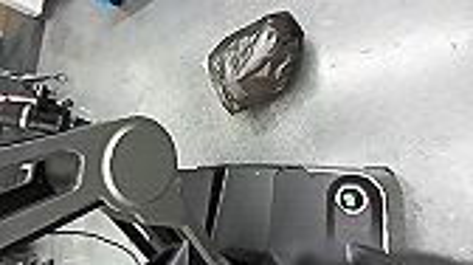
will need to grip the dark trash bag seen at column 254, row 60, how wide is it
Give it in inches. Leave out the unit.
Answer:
12.1
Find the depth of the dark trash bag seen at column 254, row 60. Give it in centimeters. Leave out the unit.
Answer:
80.5
